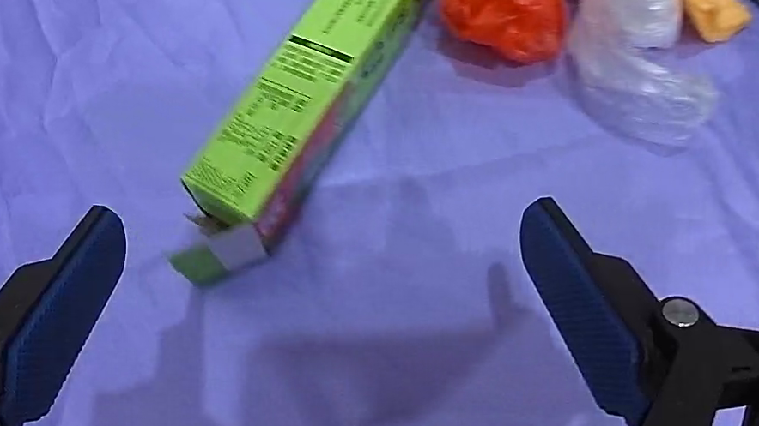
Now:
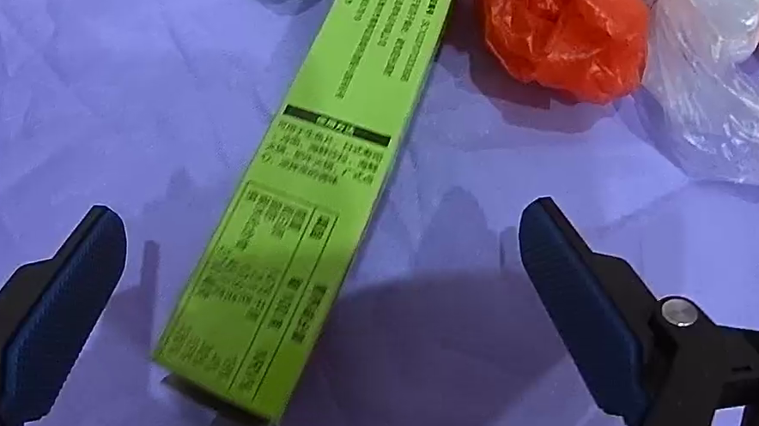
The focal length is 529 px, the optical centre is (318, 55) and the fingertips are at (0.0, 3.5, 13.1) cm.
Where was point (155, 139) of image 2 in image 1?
[206, 70]
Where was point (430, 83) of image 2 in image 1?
[407, 45]
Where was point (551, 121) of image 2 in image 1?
[493, 77]
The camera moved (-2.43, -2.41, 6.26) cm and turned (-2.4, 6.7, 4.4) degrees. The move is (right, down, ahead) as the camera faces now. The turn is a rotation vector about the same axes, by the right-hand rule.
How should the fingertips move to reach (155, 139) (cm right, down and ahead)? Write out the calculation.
Same point in image 1: (206, 70)
Lens distortion: small
With the camera's turn undone = (206, 70) rotated by (2.4, -6.7, -4.4) degrees = (140, 59)
Disparity in y = 59 − 139 = -80 px
Pixels from centre = 59 − 55 = 4 px
Depth = (focal length × move down − pixels from centre × move ahead) / disparity = (529 × (-2.41) − 4 × 6.26) / (-80) = (-1274.89 − 25.04) / (-80) = -1299.93 / (-80) = 16.2 cm
Right of the camera ≈ -5.2 cm
Down from the camera ≈ 2.7 cm
From the fingertips = (right, down, depth) − fingertips = (-5.2, 2.7, 16.2) − (0.0, 3.5, 13.1) = (-5.2, -0.8, 3.1) cm
Would the fingertips close on that exact spot? no
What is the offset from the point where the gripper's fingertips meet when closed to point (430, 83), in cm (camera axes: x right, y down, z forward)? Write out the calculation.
Same point in image 1: (407, 45)
Lens distortion: small
With the camera's turn undone = (407, 45) rotated by (2.4, -6.7, -4.4) degrees = (343, 19)
Disparity in x = 343 − 430 = -87 px
Pixels from centre = 343 − 318 = 25 px
Depth = (focal length × move right − pixels from centre × move ahead) / disparity = (529 × (-2.43) − 25 × 6.26) / (-87) = (-1285.47 − 156.5) / (-87) = -1441.97 / (-87) = 16.6 cm
Right of the camera = (x − centre x) × depth / focal length = (430 − 318) × 16.6 / 529 = 3.5 cm
Down from the camera = (y − centre y) × depth / focal length = (83 − 55) × 16.6 / 529 = 0.9 cm
From the fingertips = (right, down, depth) − fingertips = (3.5, 0.9, 16.6) − (0.0, 3.5, 13.1) = (3.5, -2.6, 3.5) cm
Would the fingertips close on that exact spot? no
